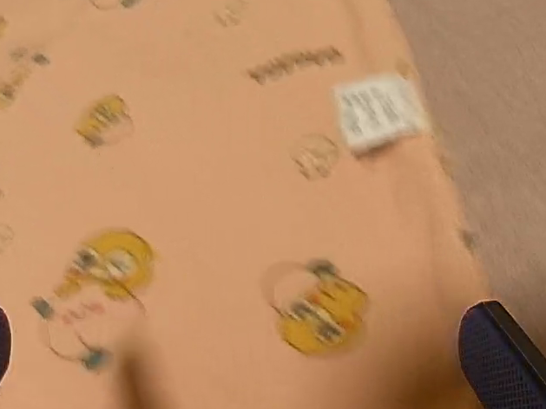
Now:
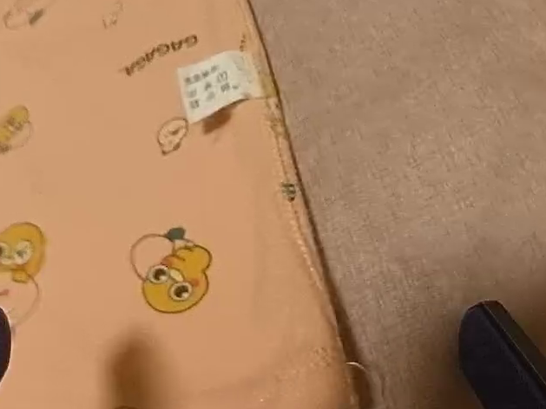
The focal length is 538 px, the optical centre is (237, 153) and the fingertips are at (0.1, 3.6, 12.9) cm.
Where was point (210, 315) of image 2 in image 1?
[366, 364]
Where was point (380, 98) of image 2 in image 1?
out of view
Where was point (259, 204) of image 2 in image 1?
[433, 251]
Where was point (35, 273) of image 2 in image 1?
[137, 290]
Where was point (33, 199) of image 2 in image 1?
[134, 205]
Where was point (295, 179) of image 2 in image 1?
[469, 227]
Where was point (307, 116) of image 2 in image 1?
[475, 160]
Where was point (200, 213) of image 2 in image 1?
[354, 249]
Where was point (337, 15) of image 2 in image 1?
[497, 55]
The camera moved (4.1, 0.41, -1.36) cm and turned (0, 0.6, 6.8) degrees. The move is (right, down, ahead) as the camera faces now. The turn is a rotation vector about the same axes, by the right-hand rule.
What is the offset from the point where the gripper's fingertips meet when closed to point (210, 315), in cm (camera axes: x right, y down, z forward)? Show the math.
Same point in image 1: (366, 364)
Lens distortion: noticeable, but triangulation still works here
Corrected for the turn = (366, 364) rotated by (0, -0.6, -6.8) degrees = (384, 347)
Disparity in x = 384 - 210 = 174 px
Pixels from centre = 384 - 237 = 147 px
Depth = (focal length · move right - pixels from centre · move ahead) / disparity = (538 · 4.1 - 147 · (-1.36)) / 174 = (2205.8 - (-199.92)) / 174 = 2405.72 / 174 = 13.8 cm
Right of the camera = (x - centre x) · depth / focal length = (210 - 237) · 13.8 / 538 = -0.7 cm
Down from the camera = (y - centre y) · depth / focal length = (315 - 153) · 13.8 / 538 = 4.2 cm
From the fingertips = (right, down, depth) - fingertips = (-0.7, 4.2, 13.8) - (0.1, 3.6, 12.9) = (-0.8, 0.6, 0.9) cm
If I closed now, would that point be between the fingertips? maybe
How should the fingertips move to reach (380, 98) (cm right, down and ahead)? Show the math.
Same point in image 1: out of view, so can't triangulate
Depth ≈ 13.7 cm
Right of the camera = (x - centre x) · depth / focal length = (380 - 237) · 13.7 / 538 = 3.6 cm
Down from the camera = (y - centre y) · depth / focal length = (98 - 153) · 13.7 / 538 = -1.4 cm
From the fingertips = (right, down, depth) - fingertips = (3.6, -1.4, 13.7) - (0.1, 3.6, 12.9) = (3.5, -5.0, 0.8) cm
If I closed now, would that point be between the fingertips? no
